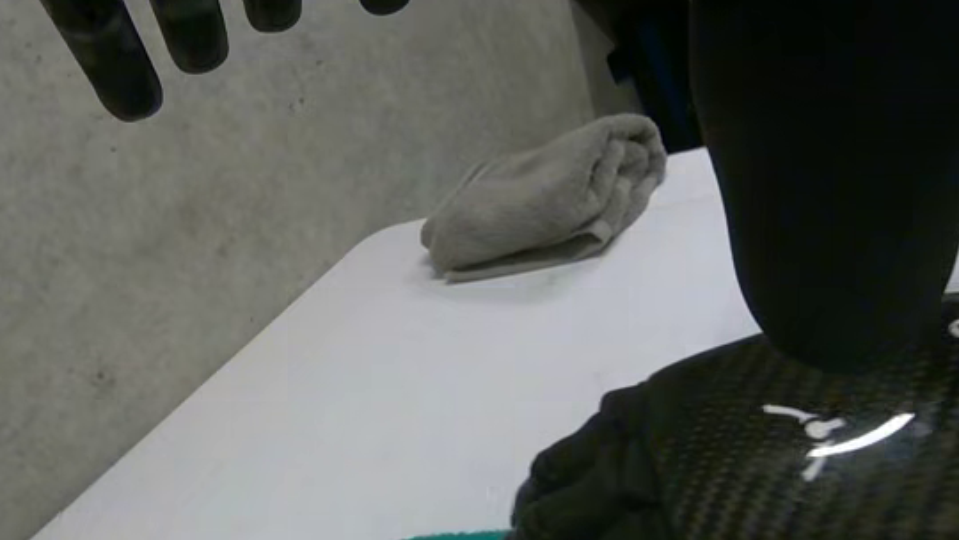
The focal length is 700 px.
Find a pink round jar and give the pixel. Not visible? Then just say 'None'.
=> None
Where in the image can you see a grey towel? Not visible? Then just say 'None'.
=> (x=544, y=198)
